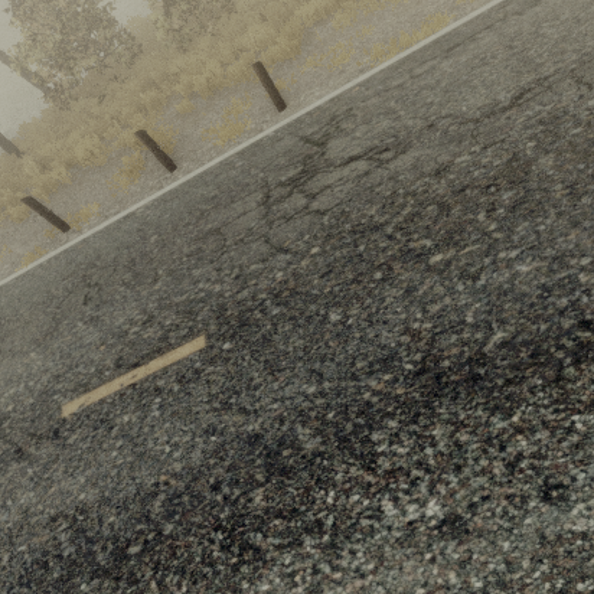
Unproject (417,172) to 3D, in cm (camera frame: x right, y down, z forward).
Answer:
(155, -161, 572)

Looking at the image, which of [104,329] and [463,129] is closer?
[463,129]

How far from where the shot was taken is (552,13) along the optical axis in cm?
611

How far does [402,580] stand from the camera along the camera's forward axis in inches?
153

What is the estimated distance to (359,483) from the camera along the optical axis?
434 cm

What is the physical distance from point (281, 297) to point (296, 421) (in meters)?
1.52

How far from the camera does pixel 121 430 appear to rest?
5810 mm

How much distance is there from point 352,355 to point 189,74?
8588 millimetres

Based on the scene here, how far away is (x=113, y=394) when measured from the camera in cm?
616

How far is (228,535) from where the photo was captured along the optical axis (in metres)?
4.65

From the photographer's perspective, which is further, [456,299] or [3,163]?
[3,163]

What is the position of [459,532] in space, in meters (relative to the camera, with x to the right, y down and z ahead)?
(1.29, 1.84, 3.85)

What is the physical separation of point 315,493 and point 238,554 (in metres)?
0.89

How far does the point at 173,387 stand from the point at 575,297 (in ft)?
14.7

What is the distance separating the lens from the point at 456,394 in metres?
4.30

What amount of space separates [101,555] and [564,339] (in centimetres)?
504

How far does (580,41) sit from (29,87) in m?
18.5

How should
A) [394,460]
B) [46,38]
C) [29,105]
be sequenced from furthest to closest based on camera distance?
[29,105] → [46,38] → [394,460]

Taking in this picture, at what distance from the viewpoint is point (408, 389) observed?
14.8 ft

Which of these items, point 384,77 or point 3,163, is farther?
point 3,163

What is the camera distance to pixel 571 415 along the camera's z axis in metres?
3.84

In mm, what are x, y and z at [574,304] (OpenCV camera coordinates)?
(2536, 57, 4172)

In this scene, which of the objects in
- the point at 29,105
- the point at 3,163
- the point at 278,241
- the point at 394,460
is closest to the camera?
the point at 394,460
